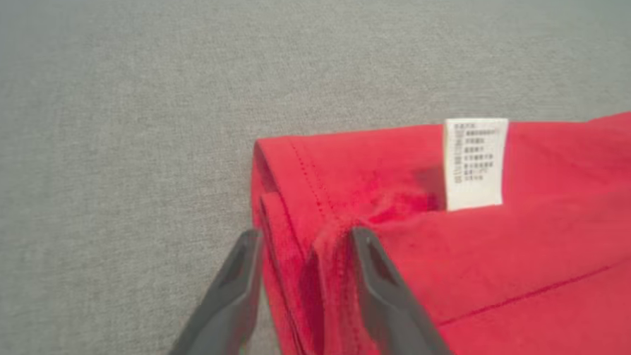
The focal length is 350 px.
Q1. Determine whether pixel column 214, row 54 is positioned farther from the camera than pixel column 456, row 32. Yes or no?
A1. no

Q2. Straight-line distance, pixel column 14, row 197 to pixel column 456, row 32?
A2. about 27.2cm

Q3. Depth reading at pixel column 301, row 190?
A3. about 13.4cm

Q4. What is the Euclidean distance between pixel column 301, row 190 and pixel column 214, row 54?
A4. about 11.5cm

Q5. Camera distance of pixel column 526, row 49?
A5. about 24.2cm

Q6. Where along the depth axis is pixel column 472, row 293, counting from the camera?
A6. about 11.8cm

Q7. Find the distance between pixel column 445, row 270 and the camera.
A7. about 11.9cm

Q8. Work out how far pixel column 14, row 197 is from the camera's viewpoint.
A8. about 13.4cm

